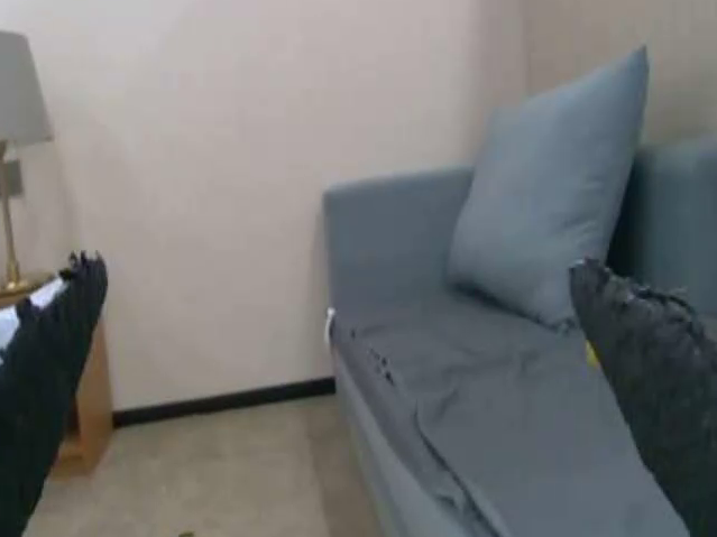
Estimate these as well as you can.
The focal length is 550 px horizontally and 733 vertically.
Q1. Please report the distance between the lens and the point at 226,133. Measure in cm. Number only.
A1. 190.1

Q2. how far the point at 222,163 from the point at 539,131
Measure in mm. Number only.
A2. 1043

